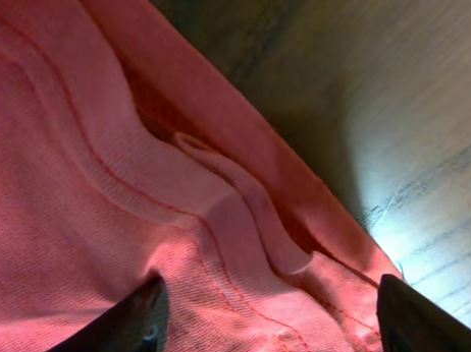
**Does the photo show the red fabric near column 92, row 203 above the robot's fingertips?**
yes

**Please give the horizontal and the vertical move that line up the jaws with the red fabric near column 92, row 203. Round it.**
4 cm to the left and 3 cm up

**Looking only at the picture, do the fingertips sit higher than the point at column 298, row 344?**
yes

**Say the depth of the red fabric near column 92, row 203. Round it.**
8 cm

